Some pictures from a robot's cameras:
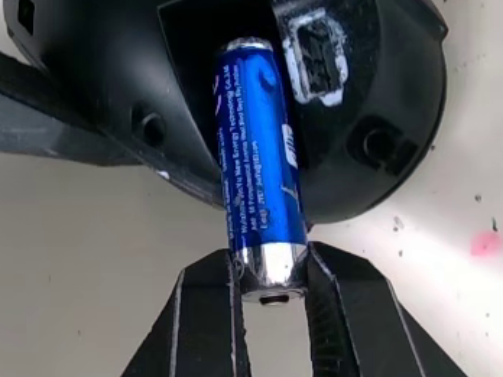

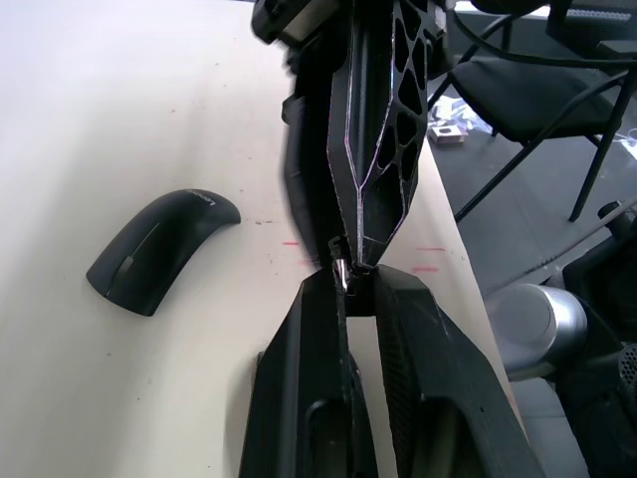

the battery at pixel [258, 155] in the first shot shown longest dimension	4.7 centimeters
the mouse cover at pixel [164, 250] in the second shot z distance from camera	24.8 centimeters
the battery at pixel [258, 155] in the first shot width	1.3 centimeters
